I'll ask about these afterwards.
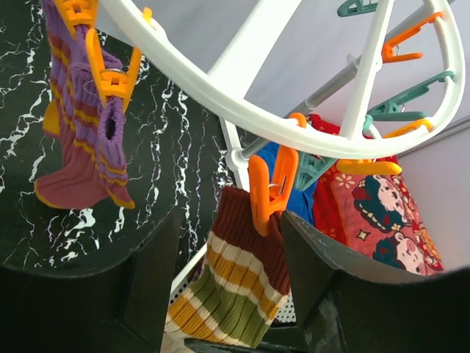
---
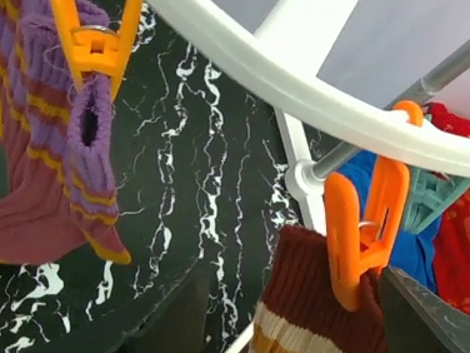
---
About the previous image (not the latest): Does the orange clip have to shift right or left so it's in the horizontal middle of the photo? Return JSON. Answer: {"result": "right"}
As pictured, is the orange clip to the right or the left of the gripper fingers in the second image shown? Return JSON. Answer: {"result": "left"}
